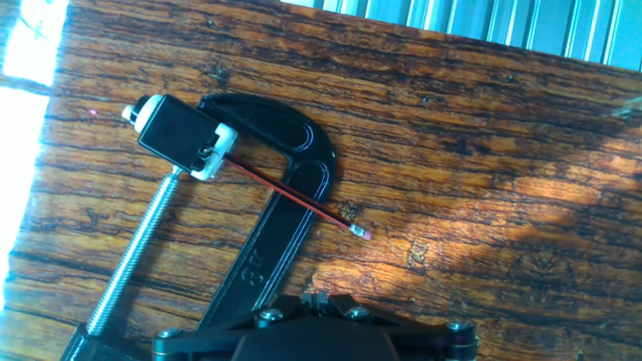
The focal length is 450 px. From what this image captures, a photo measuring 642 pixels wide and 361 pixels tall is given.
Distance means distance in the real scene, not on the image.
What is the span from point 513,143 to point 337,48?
0.620 feet

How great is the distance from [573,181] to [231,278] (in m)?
0.335

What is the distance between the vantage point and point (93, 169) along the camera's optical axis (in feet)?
1.340

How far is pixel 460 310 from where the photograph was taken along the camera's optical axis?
0.433 meters

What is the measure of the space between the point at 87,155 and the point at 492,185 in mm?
373

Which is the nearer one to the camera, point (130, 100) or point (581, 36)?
point (130, 100)

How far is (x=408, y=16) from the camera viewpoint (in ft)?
1.395

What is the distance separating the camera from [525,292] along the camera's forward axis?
1.430 ft

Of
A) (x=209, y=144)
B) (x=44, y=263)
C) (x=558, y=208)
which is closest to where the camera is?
(x=209, y=144)

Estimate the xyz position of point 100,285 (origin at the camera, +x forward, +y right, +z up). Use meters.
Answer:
(0.412, -0.202, -0.099)

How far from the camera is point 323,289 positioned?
0.425 m

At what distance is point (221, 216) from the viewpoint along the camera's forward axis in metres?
0.417

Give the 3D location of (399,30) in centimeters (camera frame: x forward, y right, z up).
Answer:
(42.2, 7.0, 13.5)

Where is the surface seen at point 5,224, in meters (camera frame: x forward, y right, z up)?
(0.405, -0.284, -0.043)

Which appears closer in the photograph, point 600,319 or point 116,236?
point 116,236

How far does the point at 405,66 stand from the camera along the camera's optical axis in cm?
42.4

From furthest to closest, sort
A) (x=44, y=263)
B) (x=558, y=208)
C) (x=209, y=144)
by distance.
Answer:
(x=558, y=208), (x=44, y=263), (x=209, y=144)

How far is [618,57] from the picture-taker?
442 mm

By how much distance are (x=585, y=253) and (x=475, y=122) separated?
0.541 feet

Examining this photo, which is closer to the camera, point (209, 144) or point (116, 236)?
point (209, 144)

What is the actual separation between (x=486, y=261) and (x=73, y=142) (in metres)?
0.395

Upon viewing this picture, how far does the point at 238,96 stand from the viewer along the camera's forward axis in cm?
39.8

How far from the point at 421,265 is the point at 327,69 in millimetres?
204
